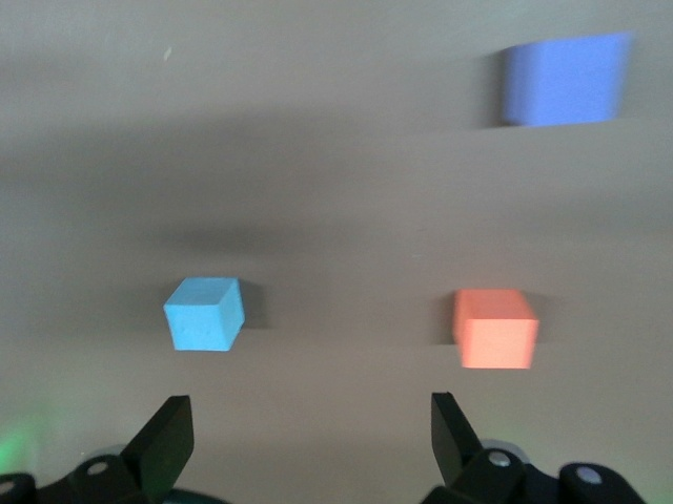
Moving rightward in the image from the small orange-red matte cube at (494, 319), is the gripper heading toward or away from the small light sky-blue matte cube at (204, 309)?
Away from.
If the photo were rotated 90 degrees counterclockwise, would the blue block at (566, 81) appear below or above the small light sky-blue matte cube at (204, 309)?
Above.
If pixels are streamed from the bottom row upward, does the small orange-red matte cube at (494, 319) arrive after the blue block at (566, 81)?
No.
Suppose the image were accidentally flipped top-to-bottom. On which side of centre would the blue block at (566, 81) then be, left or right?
Right.
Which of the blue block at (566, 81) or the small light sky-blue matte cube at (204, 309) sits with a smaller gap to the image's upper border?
The blue block.
